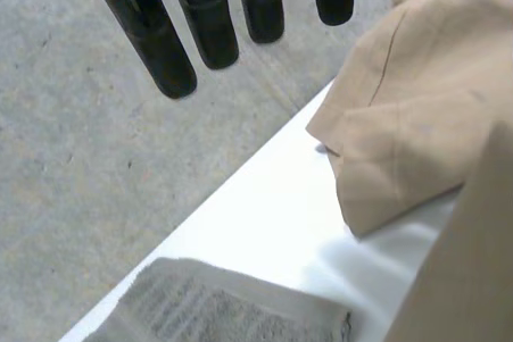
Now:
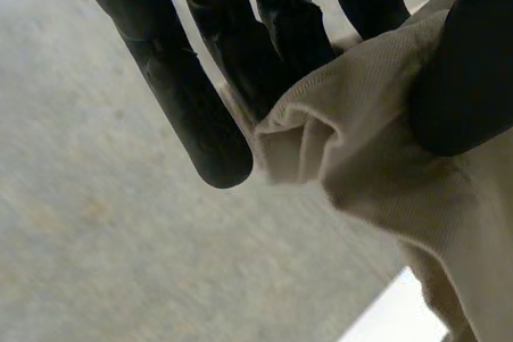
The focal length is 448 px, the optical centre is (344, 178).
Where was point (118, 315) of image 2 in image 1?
out of view
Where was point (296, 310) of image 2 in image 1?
[174, 138]
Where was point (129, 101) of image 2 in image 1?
out of view
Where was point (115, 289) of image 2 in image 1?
out of view
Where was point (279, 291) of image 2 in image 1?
[150, 112]
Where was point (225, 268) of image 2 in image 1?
[74, 77]
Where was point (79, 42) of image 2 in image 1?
out of view
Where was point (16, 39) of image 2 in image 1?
out of view
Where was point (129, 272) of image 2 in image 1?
out of view
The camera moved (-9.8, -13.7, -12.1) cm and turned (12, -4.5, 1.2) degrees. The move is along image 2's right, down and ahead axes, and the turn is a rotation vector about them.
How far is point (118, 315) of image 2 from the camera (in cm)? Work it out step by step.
In image 1: out of view, so can't triangulate
Estimated depth: about 63.1 cm
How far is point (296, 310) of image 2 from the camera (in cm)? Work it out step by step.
In image 1: (174, 138)
Lens distortion: small
Corrected for the turn = (174, 138) rotated by (-12, 4.5, -1.2) degrees = (213, 235)
Shift in x = 213 - 296 = -83 px
Pixels from centre = 213 - 344 = -131 px
Depth = (focal length * move right - pixels from centre * move ahead) / shift = (448 * (-9.8) - (-131) * (-12.1)) / (-83) = (-4390.4 - 1585.1) / (-83) = -5975.5 / (-83) = 72.0 cm
